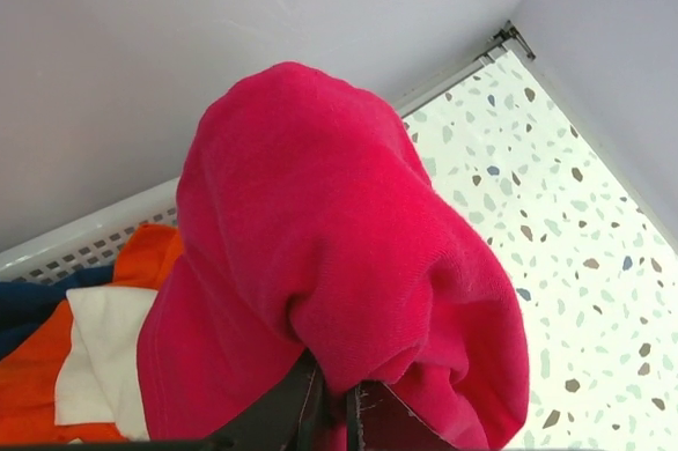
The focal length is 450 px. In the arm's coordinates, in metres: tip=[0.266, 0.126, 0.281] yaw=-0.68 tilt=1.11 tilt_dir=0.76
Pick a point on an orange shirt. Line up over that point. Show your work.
Orange shirt: at (34, 377)
Spot straight below the gripper: (340, 351)
Gap right in the picture ≈ -0.157 m
Gap up in the picture ≈ -0.003 m
Picture right, in the arm's axes = (cos(yaw), sin(yaw)) = (cos(-0.68), sin(-0.68)) = (0.778, -0.629)
Picture up, in the arm's axes = (-sin(yaw), cos(yaw)) = (0.629, 0.778)
Move = gap right × picture right + gap up × picture up = -0.157 × (0.778, -0.629) + (-0.003) × (0.629, 0.778) = (-0.124, 0.096) m
New position = tip + move = (0.266, 0.126) + (-0.124, 0.096) = (0.142, 0.222) m
Length of the move = √((-0.124)² + 0.096²) = 0.157 m
Lined up already (within 0.02 m)? 0.157 ≥ 0.02, so no
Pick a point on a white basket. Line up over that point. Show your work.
White basket: at (91, 238)
Spot straight below the gripper: (340, 351)
Gap right in the picture ≈ -0.133 m
Gap up in the picture ≈ 0.087 m
Picture right, in the arm's axes = (cos(yaw), sin(yaw)) = (cos(-0.68), sin(-0.68)) = (0.778, -0.629)
Picture up, in the arm's axes = (-sin(yaw), cos(yaw)) = (0.629, 0.778)
Move = gap right × picture right + gap up × picture up = -0.133 × (0.778, -0.629) + 0.087 × (0.629, 0.778) = (-0.049, 0.151) m
New position = tip + move = (0.266, 0.126) + (-0.049, 0.151) = (0.217, 0.277) m
Length of the move = √((-0.049)² + 0.151²) = 0.159 m
Lined up already (within 0.02 m)? 0.159 ≥ 0.02, so no
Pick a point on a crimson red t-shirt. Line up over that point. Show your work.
Crimson red t-shirt: at (323, 238)
Spot straight below the gripper: (340, 351)
Gap right in the picture ≈ -0.013 m
Gap up in the picture ≈ 0.023 m
Picture right, in the arm's axes = (cos(yaw), sin(yaw)) = (cos(-0.68), sin(-0.68)) = (0.778, -0.629)
Picture up, in the arm's axes = (-sin(yaw), cos(yaw)) = (0.629, 0.778)
Move = gap right × picture right + gap up × picture up = -0.013 × (0.778, -0.629) + 0.023 × (0.629, 0.778) = (0.004, 0.026) m
New position = tip + move = (0.266, 0.126) + (0.004, 0.026) = (0.270, 0.152) m
Length of the move = √(0.004² + 0.026²) = 0.026 m
Lined up already (within 0.02 m)? 0.026 ≥ 0.02, so no
